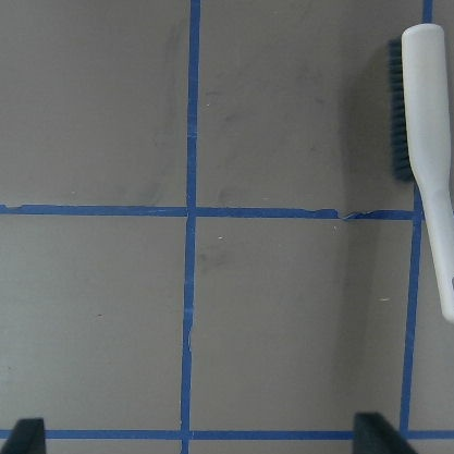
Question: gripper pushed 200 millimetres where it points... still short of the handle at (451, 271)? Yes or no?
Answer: yes

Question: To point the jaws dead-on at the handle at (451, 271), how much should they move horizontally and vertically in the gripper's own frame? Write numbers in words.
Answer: right: two hundred fifty-one millimetres; up: six millimetres

